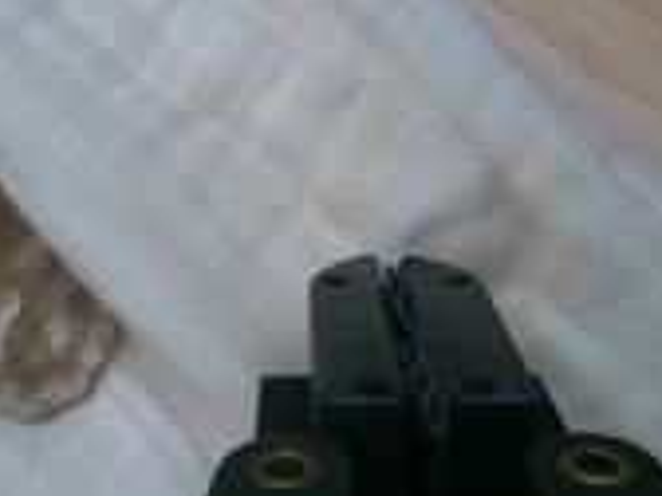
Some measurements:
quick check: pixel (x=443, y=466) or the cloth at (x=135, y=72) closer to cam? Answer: pixel (x=443, y=466)
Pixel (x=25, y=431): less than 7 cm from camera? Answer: no
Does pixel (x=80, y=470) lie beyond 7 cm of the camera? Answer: yes
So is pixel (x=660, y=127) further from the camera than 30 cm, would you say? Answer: no
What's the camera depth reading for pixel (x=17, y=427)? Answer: about 11.9 cm
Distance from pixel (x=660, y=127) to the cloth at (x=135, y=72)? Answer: about 7.9 cm
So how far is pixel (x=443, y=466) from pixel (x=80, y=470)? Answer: about 6.2 cm
